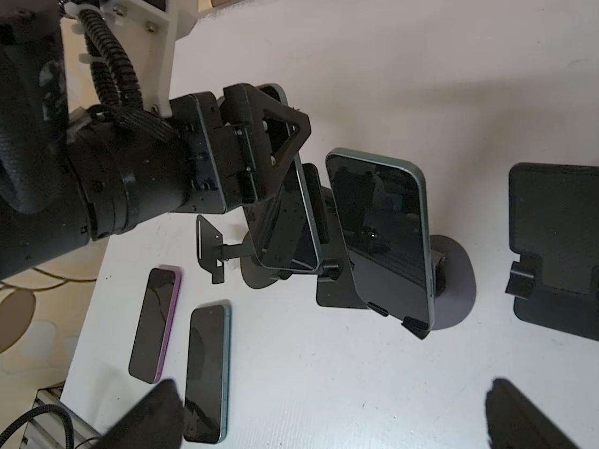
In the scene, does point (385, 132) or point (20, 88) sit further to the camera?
point (385, 132)

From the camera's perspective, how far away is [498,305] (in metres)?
0.302

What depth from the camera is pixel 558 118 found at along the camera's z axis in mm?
299

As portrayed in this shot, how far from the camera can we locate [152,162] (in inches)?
7.90

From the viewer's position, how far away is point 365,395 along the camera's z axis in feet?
1.176

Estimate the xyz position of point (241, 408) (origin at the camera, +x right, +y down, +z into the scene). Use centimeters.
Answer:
(-6.4, 19.9, 44.7)

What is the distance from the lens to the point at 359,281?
0.993 feet

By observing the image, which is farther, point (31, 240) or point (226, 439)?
point (226, 439)

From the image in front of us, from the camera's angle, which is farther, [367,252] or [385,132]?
[385,132]

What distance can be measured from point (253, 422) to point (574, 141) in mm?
424

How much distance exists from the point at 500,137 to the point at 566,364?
0.190m

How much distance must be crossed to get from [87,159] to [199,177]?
5.6cm

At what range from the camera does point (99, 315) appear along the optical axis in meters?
0.680

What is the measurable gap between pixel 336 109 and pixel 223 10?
381mm

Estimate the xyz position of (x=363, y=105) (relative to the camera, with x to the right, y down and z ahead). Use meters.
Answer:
(0.081, -0.139, 0.432)

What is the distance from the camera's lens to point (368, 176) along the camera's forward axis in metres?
0.221

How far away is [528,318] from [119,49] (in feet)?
1.083

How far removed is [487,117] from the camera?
33.7cm

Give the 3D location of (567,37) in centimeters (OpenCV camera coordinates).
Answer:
(25.5, -16.7, 30.6)

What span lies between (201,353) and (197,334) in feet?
0.079

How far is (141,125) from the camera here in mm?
194

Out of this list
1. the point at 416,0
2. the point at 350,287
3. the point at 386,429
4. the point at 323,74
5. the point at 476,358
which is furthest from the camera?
the point at 323,74

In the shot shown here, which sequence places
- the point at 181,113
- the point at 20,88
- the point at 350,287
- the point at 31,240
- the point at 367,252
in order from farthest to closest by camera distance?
the point at 350,287
the point at 367,252
the point at 181,113
the point at 31,240
the point at 20,88
